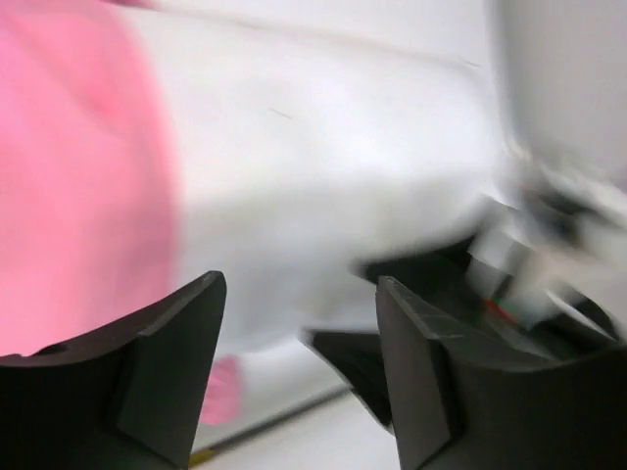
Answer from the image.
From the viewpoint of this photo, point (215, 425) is 0.427 metres away.
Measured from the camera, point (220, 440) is 0.430 metres away.
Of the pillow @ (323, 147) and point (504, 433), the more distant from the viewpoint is the pillow @ (323, 147).
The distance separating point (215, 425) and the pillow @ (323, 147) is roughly 0.327 metres.
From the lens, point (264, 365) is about 0.454 metres away.
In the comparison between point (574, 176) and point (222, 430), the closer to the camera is point (574, 176).
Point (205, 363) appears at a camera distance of 0.125 metres.
